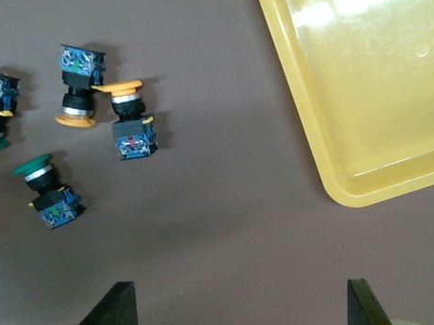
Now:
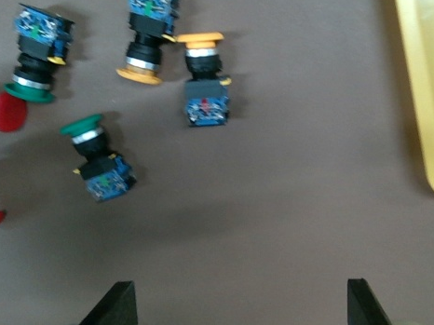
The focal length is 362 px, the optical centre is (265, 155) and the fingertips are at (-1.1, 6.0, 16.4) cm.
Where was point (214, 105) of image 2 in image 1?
[140, 141]
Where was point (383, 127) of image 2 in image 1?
[286, 147]
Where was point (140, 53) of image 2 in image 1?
[73, 103]
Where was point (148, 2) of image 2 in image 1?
[75, 61]
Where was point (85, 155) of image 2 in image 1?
[37, 189]
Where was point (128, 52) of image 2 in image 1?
[64, 103]
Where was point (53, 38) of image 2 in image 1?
[0, 96]
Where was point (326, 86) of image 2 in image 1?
[234, 116]
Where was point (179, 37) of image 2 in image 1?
[105, 87]
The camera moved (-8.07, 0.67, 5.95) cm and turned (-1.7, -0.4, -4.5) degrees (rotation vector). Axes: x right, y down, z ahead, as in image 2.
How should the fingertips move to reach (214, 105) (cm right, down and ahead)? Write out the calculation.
Match in image 1: (140, 141)
Lens distortion: small
Without the rotation = (140, 141) rotated by (1.7, 0.4, 4.5) degrees = (144, 121)
Parallax in x = 144 - 214 = -70 px
Pixels from centre = 144 - 265 = -121 px
Depth = (focal length · move right - pixels from centre · move ahead) / parallax = (362 · (-8.07) - (-121) · 5.95) / (-70) = (-2921.34 - (-719.95)) / (-70) = -2201.39 / (-70) = 31.4 cm
Right of the camera = (x - centre x) · depth / focal length = (214 - 265) · 31.4 / 362 = -4.4 cm
Down from the camera = (y - centre y) · depth / focal length = (105 - 155) · 31.4 / 362 = -4.3 cm
Offset = (right, down, depth) - fingertips = (-4.4, -4.3, 31.4) - (-1.1, 6.0, 16.4) = (-3.3, -10.3, 15.0) cm
Would closing now pinch that exact spot? no
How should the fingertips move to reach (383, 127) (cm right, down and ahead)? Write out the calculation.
Match in image 1: (286, 147)
Lens distortion: small
Without the rotation = (286, 147) rotated by (1.7, 0.4, 4.5) degrees = (290, 138)
Parallax in x = 290 - 383 = -93 px
Pixels from centre = 290 - 265 = 25 px
Depth = (focal length · move right - pixels from centre · move ahead) / parallax = (362 · (-8.07) - 25 · 5.95) / (-93) = (-2921.34 - 148.75) / (-93) = -3070.09 / (-93) = 33.0 cm
Right of the camera = (x - centre x) · depth / focal length = (383 - 265) · 33.0 / 362 = 10.8 cm
Down from the camera = (y - centre y) · depth / focal length = (127 - 155) · 33.0 / 362 = -2.6 cm
Offset = (right, down, depth) - fingertips = (10.8, -2.6, 33.0) - (-1.1, 6.0, 16.4) = (11.9, -8.6, 16.6) cm
Would closing now pinch that exact spot? no
